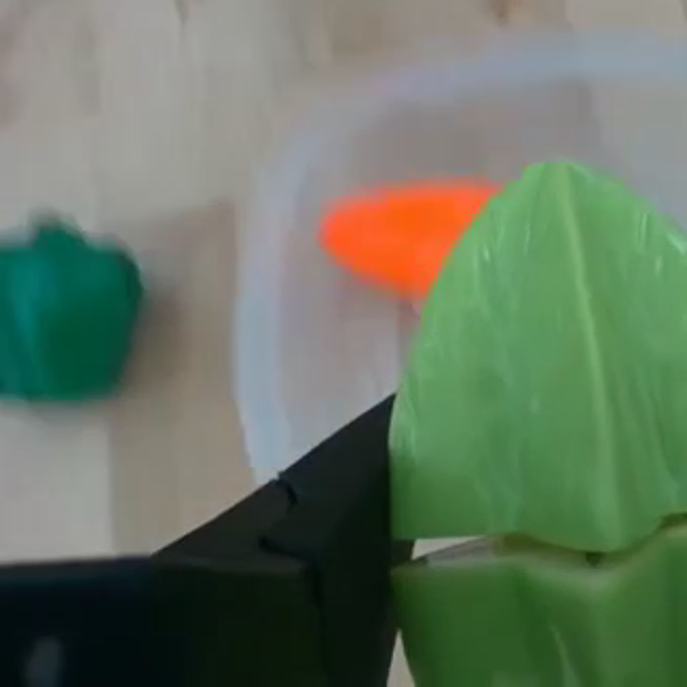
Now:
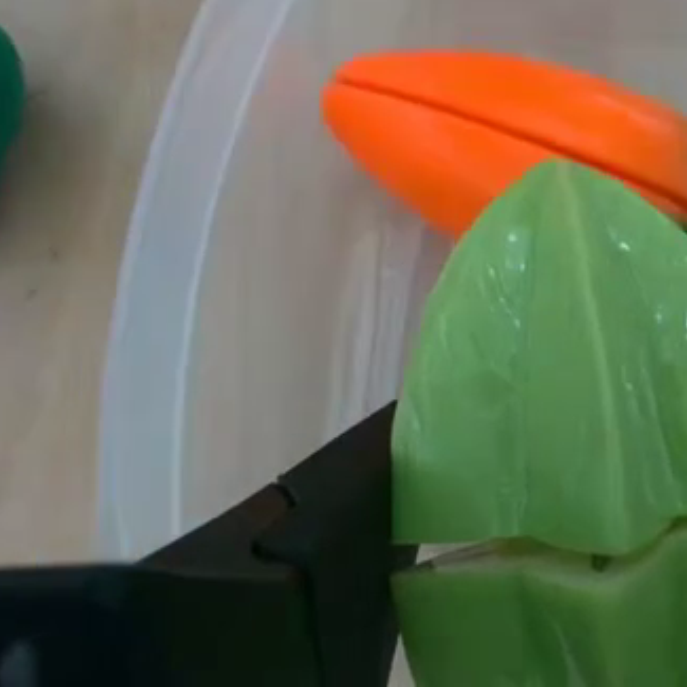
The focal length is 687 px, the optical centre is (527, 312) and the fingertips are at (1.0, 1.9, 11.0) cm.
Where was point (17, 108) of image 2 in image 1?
[139, 301]
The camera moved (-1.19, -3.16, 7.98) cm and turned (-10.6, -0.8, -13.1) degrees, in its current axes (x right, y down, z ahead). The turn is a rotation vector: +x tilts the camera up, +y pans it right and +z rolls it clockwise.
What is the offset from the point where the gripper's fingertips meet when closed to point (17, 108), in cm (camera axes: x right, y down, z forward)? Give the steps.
Same point in image 1: (139, 301)
Lens distortion: small
Without the rotation = (139, 301) rotated by (10.6, 0.8, 13.1) degrees = (167, 84)
Shift in x = 167 - 17 = 150 px
Pixels from centre = 167 - 527 = -360 px
Depth = (focal length * move right - pixels from centre * move ahead) / shift = (687 * (-1.19) - (-360) * 7.98) / 150 = (-817.53 - (-2872.8)) / 150 = 2055.27 / 150 = 13.7 cm
Right of the camera = (x - centre x) * depth / focal length = (17 - 527) * 13.7 / 687 = -10.2 cm
Down from the camera = (y - centre y) * depth / focal length = (108 - 312) * 13.7 / 687 = -4.1 cm
From the fingertips = (right, down, depth) - fingertips = (-10.2, -4.1, 13.7) - (1.0, 1.9, 11.0) = (-11.2, -6.0, 2.7) cm
Between the fingers? no
